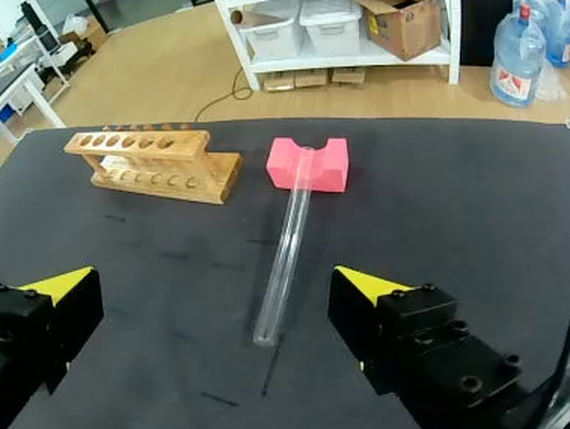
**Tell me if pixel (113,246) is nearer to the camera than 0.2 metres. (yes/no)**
no

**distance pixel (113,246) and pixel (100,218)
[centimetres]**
I'd say 6.5 centimetres.

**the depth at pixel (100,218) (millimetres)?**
The depth is 396 millimetres.

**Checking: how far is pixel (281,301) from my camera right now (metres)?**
About 0.286 metres.

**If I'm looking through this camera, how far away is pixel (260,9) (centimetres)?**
About 148.1 centimetres from the camera.

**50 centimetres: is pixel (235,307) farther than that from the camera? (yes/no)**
no

